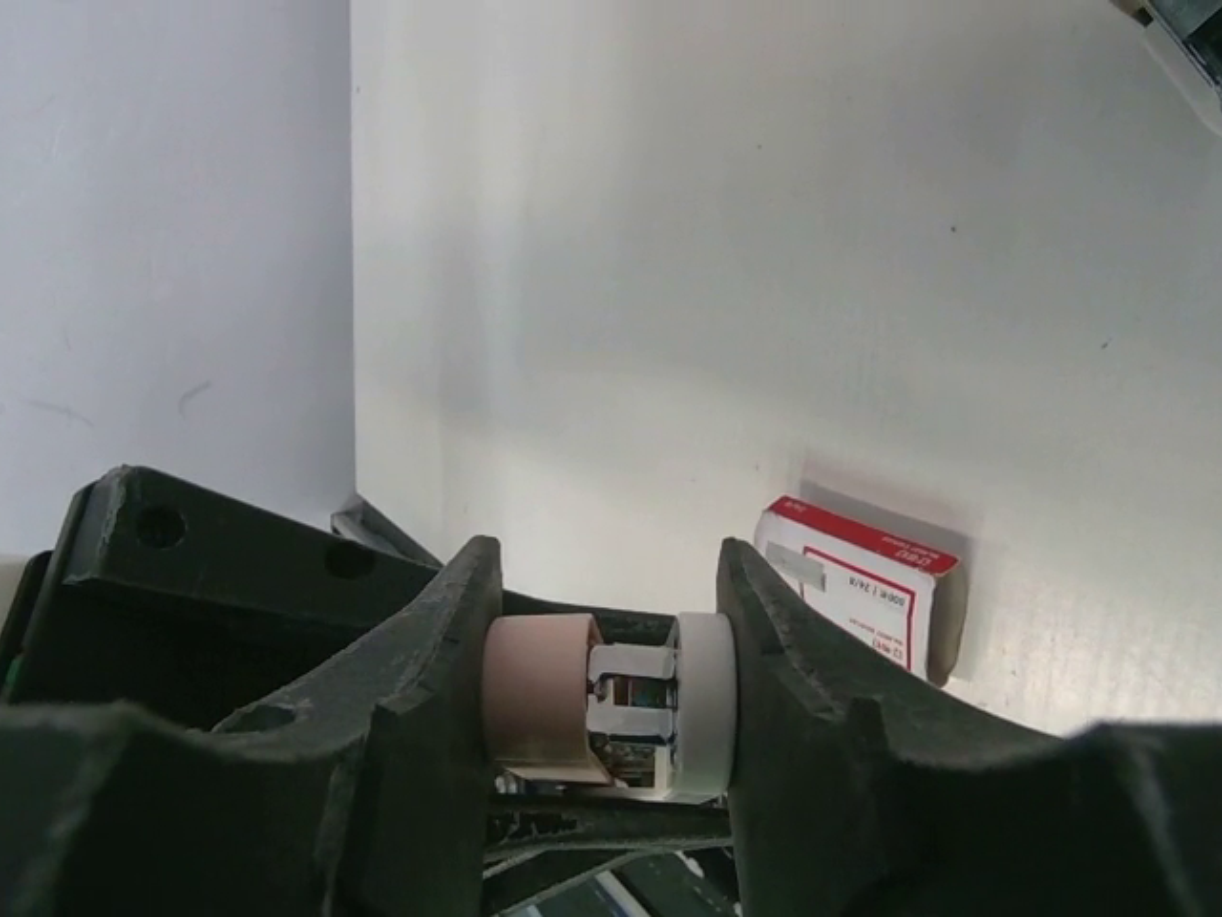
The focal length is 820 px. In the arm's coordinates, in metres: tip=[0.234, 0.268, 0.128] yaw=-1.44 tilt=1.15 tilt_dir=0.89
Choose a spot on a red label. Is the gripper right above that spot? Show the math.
Red label: pixel (867, 585)
Going straight down, the gripper lands at: (1003, 479)
Error right in the picture ≈ -0.029 m
Error up in the picture ≈ -0.035 m
Picture right, in the arm's axes = (cos(yaw), sin(yaw)) = (cos(-1.44), sin(-1.44)) = (0.130, -0.991)
Picture up, in the arm's axes = (-sin(yaw), cos(yaw)) = (0.991, 0.130)
Move = error right * picture right + error up * picture up = -0.029 * (0.130, -0.991) + (-0.035) * (0.991, 0.130) = (-0.038, 0.024) m
Target = tip + move = (0.234, 0.268) + (-0.038, 0.024) = (0.196, 0.292) m
Distance to move = sqrt((-0.038)^2 + 0.024^2) = 0.045 m
Lined up (within 0.02 m)? 0.045 >= 0.02, so no
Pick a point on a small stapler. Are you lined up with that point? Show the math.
Small stapler: pixel (611, 709)
Going straight down, the gripper lands at: (1003, 479)
Error right in the picture ≈ 0.028 m (measured in the arm's xy plane; from this camera angle, the point appears left of the landing spot)
Error up in the picture ≈ -0.014 m
Picture right, in the arm's axes = (cos(yaw), sin(yaw)) = (cos(-1.44), sin(-1.44)) = (0.130, -0.991)
Picture up, in the arm's axes = (-sin(yaw), cos(yaw)) = (0.991, 0.130)
Move = error right * picture right + error up * picture up = 0.028 * (0.130, -0.991) + (-0.014) * (0.991, 0.130) = (-0.010, -0.030) m
Target = tip + move = (0.234, 0.268) + (-0.010, -0.030) = (0.224, 0.238) m
Distance to move = sqrt((-0.010)^2 + (-0.030)^2) = 0.032 m
Lined up (within 0.02 m)? 0.032 >= 0.02, so no
